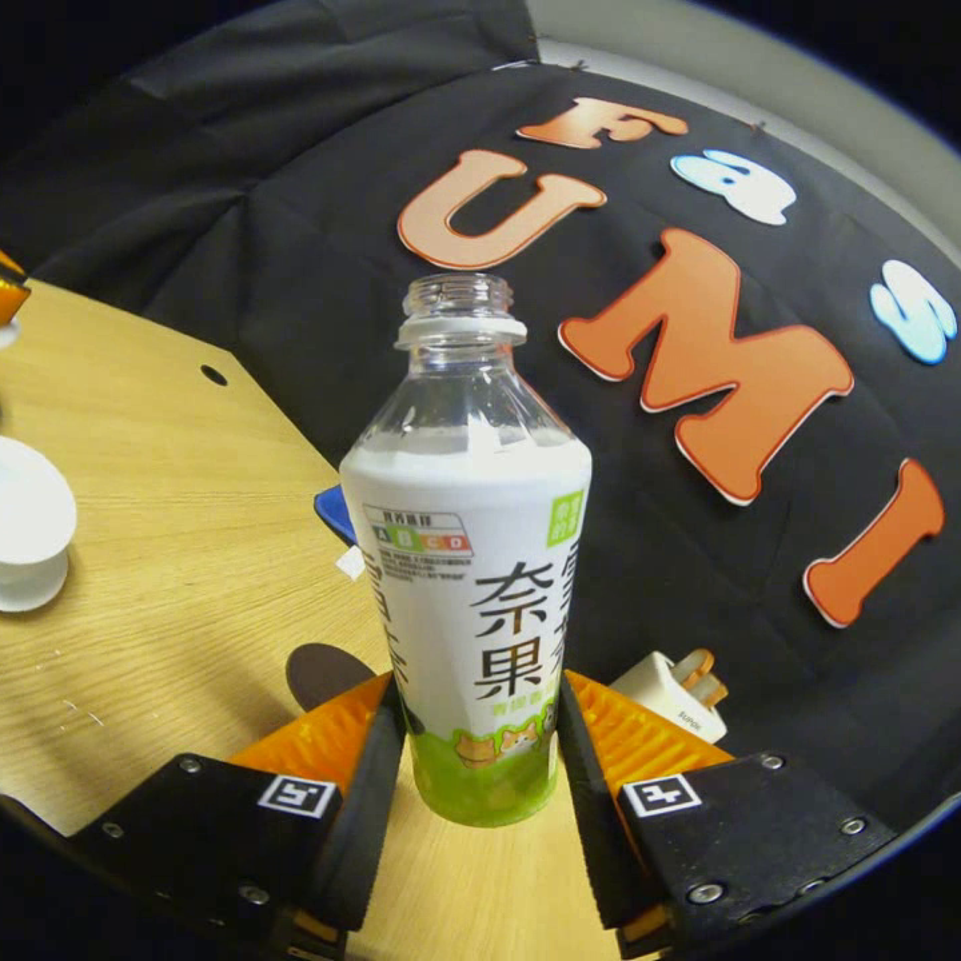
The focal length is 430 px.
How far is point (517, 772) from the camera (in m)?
0.111
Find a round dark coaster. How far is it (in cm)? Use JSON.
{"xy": [327, 669], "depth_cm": 28.9}
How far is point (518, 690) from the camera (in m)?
0.100
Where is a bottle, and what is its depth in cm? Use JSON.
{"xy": [469, 462], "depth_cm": 8.1}
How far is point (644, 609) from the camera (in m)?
0.543
